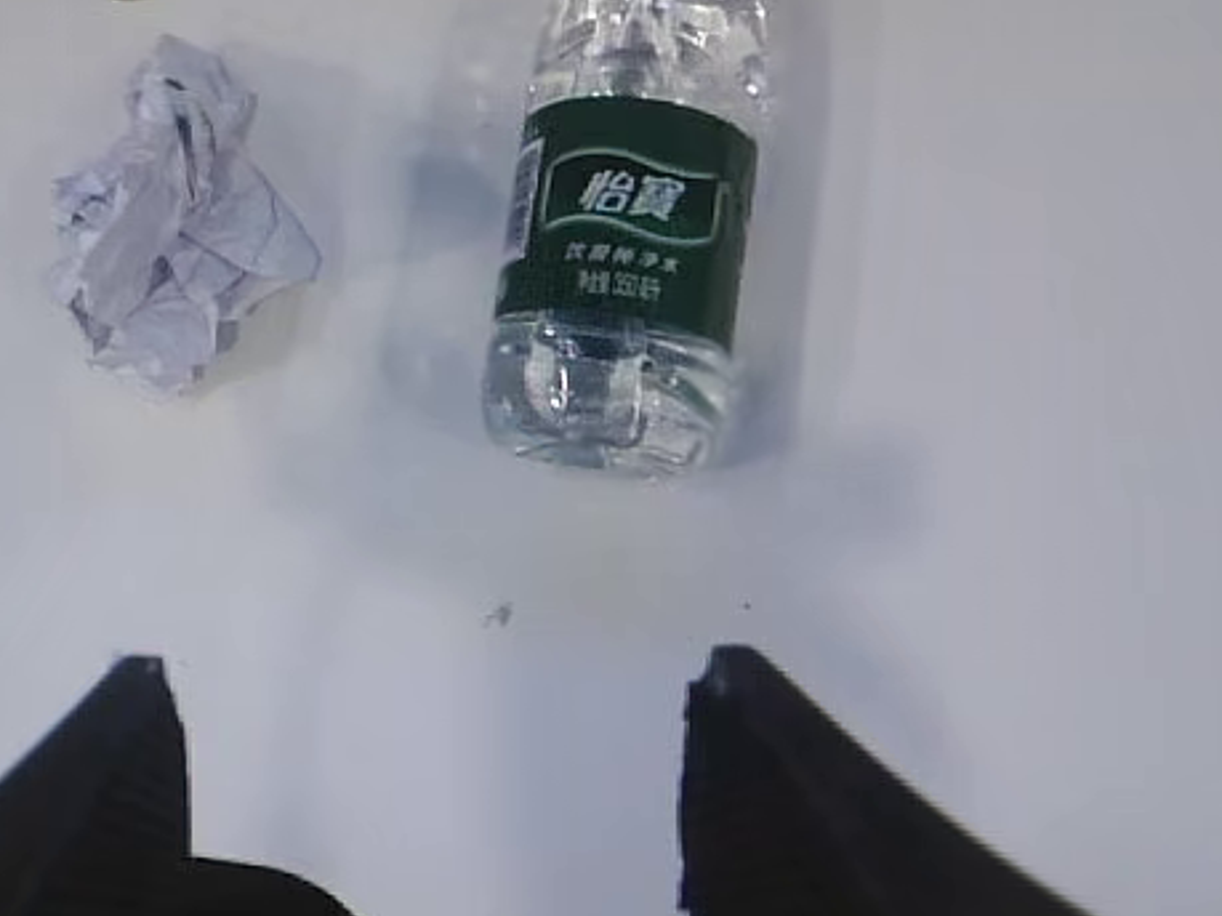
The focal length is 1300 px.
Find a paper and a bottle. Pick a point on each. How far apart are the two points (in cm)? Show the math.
Paper: pixel (179, 232), depth: about 35.7 cm
Bottle: pixel (611, 374), depth: about 30.3 cm
Difference in the image plane: about 11.8 cm
Depth difference = 35.7 - 30.3 = 5.4 cm
Total distance = sqrt(difference in the image plane^2 + depth difference^2) = sqrt(11.8^2 + 5.4^2) = 13.0 cm
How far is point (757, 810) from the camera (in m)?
0.096
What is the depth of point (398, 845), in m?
0.351
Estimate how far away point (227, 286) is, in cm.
36.5
